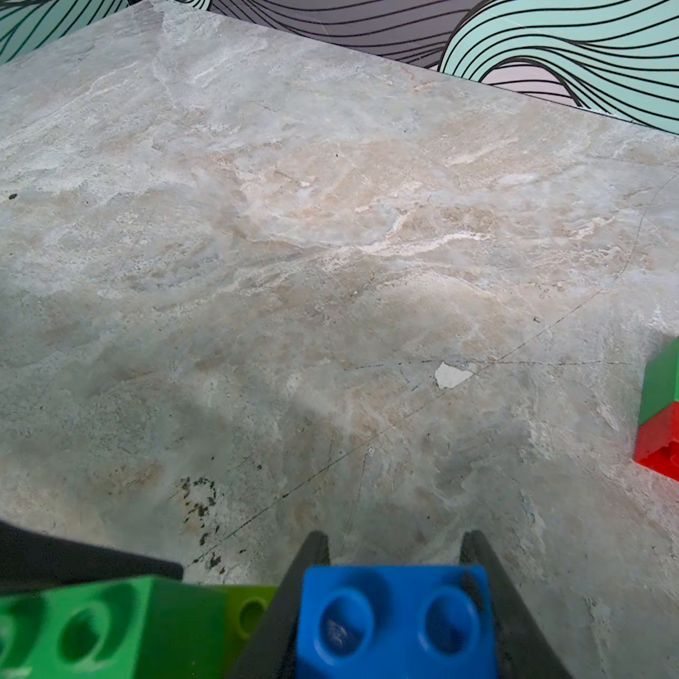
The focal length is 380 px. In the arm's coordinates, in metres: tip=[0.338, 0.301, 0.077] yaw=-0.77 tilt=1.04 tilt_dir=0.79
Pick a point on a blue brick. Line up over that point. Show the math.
Blue brick: at (396, 624)
Spot straight below the gripper: (382, 573)
Offset right in the picture ≈ 0.000 m
Offset up in the picture ≈ -0.011 m
Picture right, in the arm's axes = (cos(yaw), sin(yaw)) = (cos(-0.77), sin(-0.77)) = (0.718, -0.696)
Picture up, in the arm's axes = (-sin(yaw), cos(yaw)) = (0.696, 0.718)
Move = offset right × picture right + offset up × picture up = 0.000 × (0.718, -0.696) + (-0.011) × (0.696, 0.718) = (-0.008, -0.008) m
Target = tip + move = (0.338, 0.301) + (-0.008, -0.008) = (0.330, 0.293) m
Distance to move = √((-0.008)² + (-0.008)²) = 0.011 m
Lined up before the move (within 0.02 m)? 0.011 < 0.02, so yes
